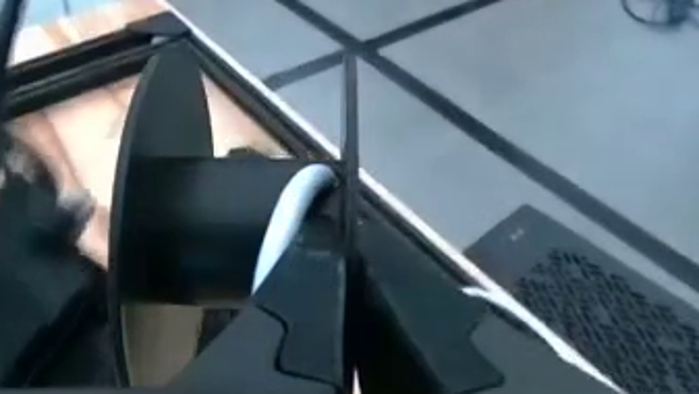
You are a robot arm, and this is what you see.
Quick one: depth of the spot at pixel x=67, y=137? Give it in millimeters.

About 648 mm.

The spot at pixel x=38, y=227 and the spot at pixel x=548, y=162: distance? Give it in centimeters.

173.8 cm

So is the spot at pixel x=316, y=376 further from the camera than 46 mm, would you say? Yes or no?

yes

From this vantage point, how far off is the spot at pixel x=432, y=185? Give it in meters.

Around 1.729 m.

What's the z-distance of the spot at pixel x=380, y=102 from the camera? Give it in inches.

Close to 77.9 in.

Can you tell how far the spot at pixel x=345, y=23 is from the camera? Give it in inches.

Around 90.8 in.

